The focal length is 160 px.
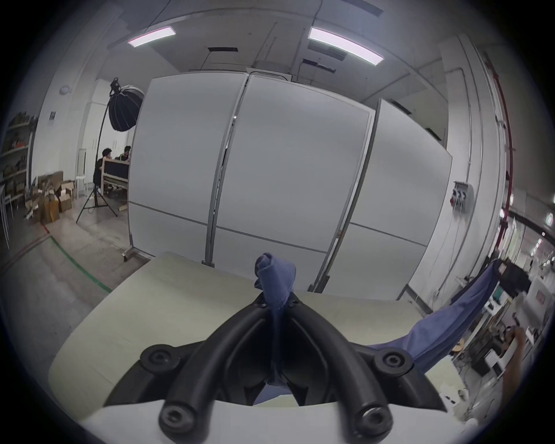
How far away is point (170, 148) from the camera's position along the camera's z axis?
1.032m

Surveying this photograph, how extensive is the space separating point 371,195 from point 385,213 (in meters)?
0.232

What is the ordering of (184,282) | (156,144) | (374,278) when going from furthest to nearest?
1. (374,278)
2. (156,144)
3. (184,282)

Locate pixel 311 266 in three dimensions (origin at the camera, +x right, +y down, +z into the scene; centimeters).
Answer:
(28.7, 38.0, 135.7)

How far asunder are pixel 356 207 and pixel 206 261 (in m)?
1.326

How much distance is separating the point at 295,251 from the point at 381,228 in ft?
2.600

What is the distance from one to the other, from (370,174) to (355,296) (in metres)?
1.203

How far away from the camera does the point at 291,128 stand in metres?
1.027

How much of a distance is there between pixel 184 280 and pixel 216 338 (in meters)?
0.881

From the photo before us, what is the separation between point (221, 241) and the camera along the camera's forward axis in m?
1.277

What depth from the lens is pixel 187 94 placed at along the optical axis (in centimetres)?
90.2

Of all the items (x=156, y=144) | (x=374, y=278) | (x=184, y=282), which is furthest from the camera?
(x=374, y=278)

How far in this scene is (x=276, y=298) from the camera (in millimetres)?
92

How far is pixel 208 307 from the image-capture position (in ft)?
2.157

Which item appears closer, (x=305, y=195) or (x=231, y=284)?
(x=231, y=284)

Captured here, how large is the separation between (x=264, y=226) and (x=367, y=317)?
0.968 metres

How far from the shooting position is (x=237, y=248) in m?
1.298

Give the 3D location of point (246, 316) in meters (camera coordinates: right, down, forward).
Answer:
(-0.017, 0.052, 0.079)

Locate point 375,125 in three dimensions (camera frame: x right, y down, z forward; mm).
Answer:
(779, -770, 1003)

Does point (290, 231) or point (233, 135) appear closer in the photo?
point (233, 135)

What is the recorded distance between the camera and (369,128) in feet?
3.365

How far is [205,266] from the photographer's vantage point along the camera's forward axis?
0.937m

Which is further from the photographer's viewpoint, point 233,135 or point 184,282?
point 233,135
